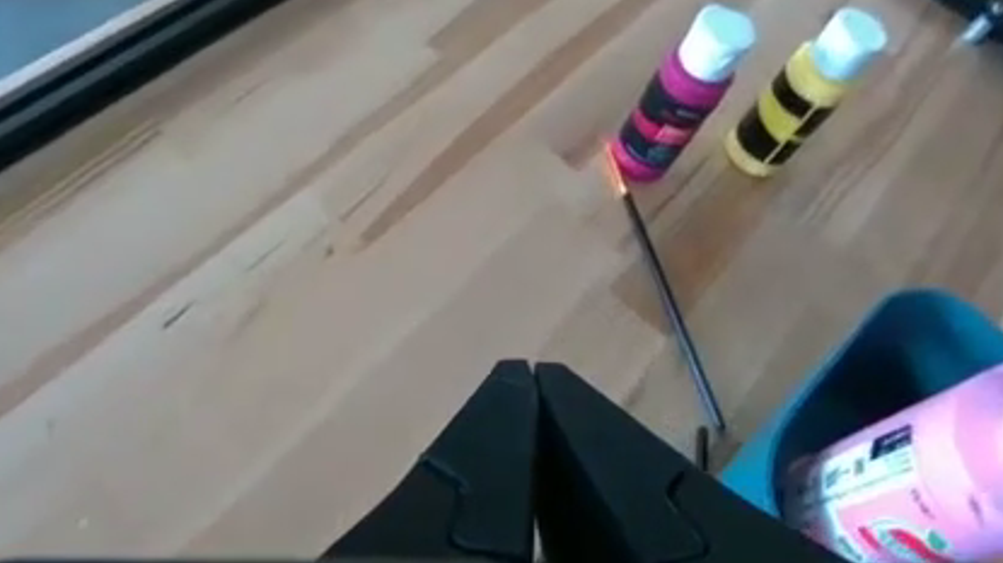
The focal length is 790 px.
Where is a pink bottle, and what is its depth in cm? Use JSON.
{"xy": [975, 482], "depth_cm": 21.4}
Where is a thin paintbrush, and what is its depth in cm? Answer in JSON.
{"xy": [622, 187], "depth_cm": 41.3}
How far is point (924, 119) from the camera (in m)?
0.491
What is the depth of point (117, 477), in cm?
29.9
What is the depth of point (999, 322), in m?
0.422
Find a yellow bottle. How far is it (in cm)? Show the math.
Position in the image: (798, 100)
Edges: (739, 168), (871, 14)
Apparent size = √((871 - 739)² + (168 - 14)²) = 203 px
Physical size ≈ 10.1 cm
Distance from the camera = focal length × physical size / apparent size = 790 × 10.1 / 203 = 39.3 cm
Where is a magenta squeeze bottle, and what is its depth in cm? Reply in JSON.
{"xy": [685, 90], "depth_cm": 36.2}
